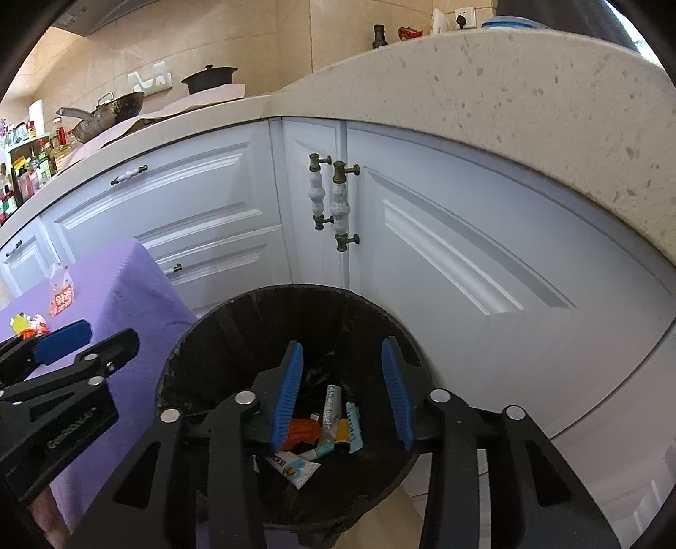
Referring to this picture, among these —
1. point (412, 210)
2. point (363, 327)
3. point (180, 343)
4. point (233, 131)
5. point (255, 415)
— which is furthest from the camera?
point (233, 131)

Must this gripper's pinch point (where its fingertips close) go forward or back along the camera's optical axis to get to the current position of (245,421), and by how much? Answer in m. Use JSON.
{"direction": "back", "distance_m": 0.061}

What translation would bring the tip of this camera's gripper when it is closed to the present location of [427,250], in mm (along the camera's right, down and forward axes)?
(70, -64, 76)

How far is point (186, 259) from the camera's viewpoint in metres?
0.67

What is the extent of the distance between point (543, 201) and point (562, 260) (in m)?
0.03

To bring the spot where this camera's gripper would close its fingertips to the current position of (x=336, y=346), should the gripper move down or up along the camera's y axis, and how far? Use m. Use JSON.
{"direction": "down", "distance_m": 0.047}

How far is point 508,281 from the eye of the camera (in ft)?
0.44

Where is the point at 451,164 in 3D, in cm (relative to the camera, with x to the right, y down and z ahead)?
(7.1, -7.8, 14.6)

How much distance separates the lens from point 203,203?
1.968 feet

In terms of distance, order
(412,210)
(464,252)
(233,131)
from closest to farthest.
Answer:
1. (464,252)
2. (412,210)
3. (233,131)

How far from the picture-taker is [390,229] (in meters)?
0.25

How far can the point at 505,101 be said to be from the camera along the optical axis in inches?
2.63

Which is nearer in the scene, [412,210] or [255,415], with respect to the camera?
[255,415]

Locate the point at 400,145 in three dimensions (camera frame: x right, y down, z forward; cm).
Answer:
(4.9, -11.4, 18.8)

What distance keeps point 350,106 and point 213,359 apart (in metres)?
0.31

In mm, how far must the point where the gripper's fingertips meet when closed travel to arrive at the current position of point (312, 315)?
199

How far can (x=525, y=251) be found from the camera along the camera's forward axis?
0.11 m

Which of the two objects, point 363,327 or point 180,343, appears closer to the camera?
point 180,343

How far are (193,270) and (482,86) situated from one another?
0.81 m

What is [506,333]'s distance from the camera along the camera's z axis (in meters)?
0.14

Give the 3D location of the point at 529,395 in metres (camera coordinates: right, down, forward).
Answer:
(0.124, 0.073, 0.126)

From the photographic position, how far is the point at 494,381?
0.16 metres

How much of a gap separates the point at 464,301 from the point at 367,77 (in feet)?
0.59

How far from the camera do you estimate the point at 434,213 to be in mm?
183

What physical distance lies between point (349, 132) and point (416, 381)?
10.77 inches

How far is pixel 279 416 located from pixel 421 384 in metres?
0.05
